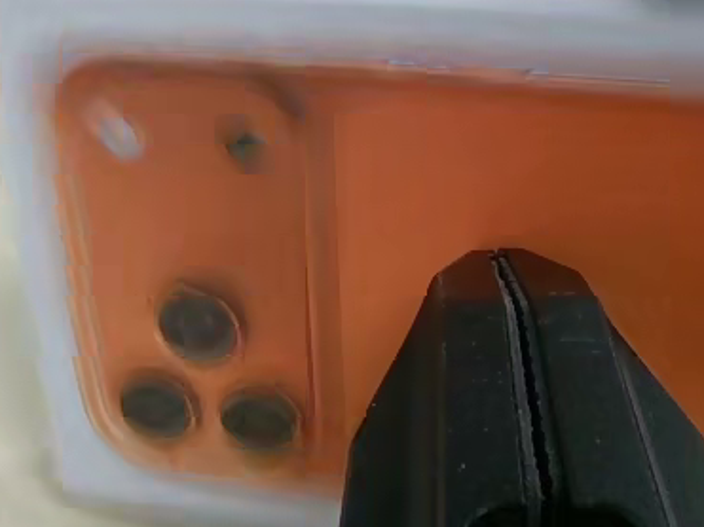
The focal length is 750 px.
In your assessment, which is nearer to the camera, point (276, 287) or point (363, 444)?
point (363, 444)

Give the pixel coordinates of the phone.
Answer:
(615,300)

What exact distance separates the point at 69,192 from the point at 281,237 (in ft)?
0.100

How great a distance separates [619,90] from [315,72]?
37mm

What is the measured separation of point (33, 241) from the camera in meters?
0.115

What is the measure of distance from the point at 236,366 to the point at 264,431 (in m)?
0.012

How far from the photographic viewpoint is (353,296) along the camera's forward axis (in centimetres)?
10.5

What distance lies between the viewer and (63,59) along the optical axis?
0.323 ft

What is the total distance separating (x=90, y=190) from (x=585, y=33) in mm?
69

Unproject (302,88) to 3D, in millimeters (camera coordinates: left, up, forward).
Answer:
(6, 22, 93)

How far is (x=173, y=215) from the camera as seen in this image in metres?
0.106

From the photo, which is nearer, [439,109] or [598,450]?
[598,450]

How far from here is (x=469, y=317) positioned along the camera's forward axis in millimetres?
73

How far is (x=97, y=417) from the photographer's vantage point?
12.4cm

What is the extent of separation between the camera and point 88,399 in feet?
0.401

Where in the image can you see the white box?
[52, 300]

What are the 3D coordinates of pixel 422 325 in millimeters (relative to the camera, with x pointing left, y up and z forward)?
(-7, -6, 75)

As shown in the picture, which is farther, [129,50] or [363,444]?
[129,50]

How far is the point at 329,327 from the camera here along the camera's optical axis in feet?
0.354
